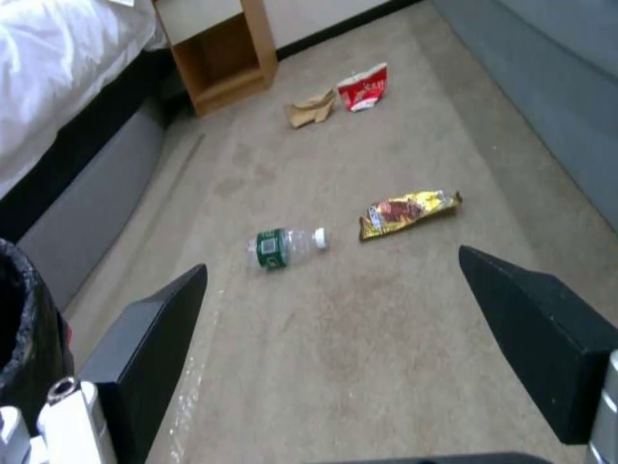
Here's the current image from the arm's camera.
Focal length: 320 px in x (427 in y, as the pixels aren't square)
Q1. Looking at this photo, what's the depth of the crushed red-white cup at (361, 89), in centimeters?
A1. 103.8

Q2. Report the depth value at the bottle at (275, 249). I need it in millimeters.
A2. 669

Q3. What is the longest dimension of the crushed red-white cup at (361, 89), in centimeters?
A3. 14.6

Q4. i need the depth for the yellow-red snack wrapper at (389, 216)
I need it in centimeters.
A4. 66.3

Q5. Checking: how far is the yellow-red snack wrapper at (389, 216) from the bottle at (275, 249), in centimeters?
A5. 24.2

